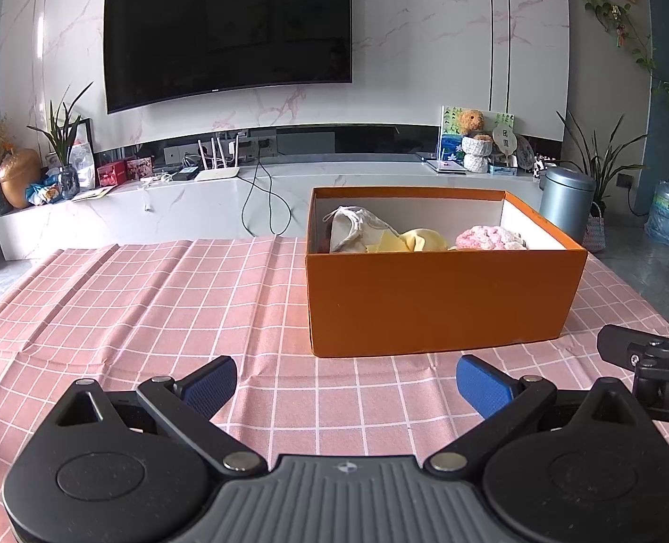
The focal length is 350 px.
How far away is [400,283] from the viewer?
31.1cm

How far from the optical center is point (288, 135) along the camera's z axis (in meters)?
1.60

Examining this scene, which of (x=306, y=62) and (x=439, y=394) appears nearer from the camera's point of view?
(x=439, y=394)

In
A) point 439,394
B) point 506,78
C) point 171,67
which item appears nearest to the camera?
point 439,394

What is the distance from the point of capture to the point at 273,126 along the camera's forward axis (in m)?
1.57

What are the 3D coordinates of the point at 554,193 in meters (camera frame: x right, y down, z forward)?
(0.954, -0.345, 1.290)

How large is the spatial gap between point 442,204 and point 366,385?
0.30 meters

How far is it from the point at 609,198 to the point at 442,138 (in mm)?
1256

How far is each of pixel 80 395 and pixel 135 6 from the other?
188.4cm

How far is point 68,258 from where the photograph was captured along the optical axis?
22.84 inches

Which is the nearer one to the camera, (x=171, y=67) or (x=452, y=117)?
(x=171, y=67)

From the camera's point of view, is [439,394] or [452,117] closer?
[439,394]

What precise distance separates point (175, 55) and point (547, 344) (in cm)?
172.6

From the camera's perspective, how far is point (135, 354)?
1.148 ft

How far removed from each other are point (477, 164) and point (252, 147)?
3.497 ft

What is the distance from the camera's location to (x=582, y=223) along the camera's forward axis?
1.28 meters

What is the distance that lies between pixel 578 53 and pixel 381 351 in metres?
2.06

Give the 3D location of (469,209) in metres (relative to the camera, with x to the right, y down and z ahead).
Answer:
(0.201, -0.094, 0.495)

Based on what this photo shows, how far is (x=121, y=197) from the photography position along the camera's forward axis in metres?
1.43

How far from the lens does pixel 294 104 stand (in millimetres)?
1517

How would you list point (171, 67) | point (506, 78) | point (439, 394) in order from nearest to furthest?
point (439, 394) → point (171, 67) → point (506, 78)

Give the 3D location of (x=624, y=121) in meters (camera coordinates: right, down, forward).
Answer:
(1.765, -0.933, 1.454)

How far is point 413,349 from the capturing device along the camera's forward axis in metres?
0.35
